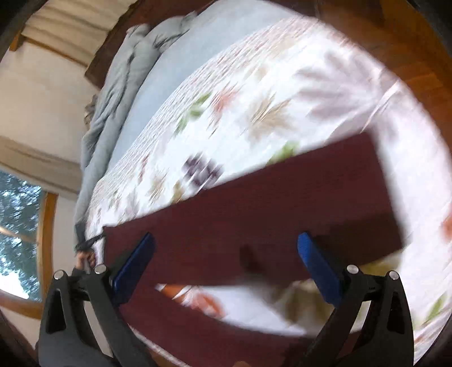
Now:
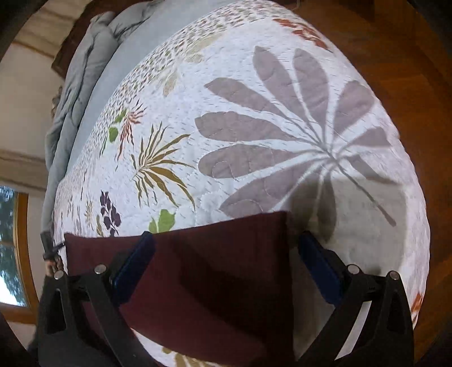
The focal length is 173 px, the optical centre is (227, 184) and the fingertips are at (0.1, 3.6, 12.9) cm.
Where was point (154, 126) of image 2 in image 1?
[264, 94]
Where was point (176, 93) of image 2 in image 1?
[272, 75]
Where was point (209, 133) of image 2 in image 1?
[311, 97]
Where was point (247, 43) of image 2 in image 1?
[319, 48]
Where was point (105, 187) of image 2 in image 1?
[194, 152]
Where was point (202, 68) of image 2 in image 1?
[289, 62]
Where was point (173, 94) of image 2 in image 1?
[270, 76]
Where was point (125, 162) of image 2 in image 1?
[226, 126]
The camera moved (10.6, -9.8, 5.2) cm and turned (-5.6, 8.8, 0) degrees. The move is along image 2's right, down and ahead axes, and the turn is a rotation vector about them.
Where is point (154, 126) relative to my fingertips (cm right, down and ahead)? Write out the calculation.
Same point in image 1: (264, 94)
Lens distortion: too large to triangulate
Depth by eye ≈ 19.7 cm
Right of the camera ≈ -9.2 cm
Down from the camera ≈ -7.4 cm
From the fingertips = (right, down, depth) − fingertips = (-9.2, -7.4, 19.7) − (0.1, 3.6, 12.9) = (-9.3, -11.0, 6.8) cm
Would the fingertips close on that exact spot? no
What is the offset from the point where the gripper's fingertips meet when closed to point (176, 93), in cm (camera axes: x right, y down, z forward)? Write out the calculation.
Same point in image 1: (272, 75)
Lens distortion: too large to triangulate
Depth by eye ≈ 18.9 cm
Right of the camera ≈ -6.4 cm
Down from the camera ≈ -11.5 cm
From the fingertips = (right, down, depth) − fingertips = (-6.4, -11.5, 18.9) − (0.1, 3.6, 12.9) = (-6.5, -15.1, 6.0) cm
Would the fingertips close on that exact spot? no
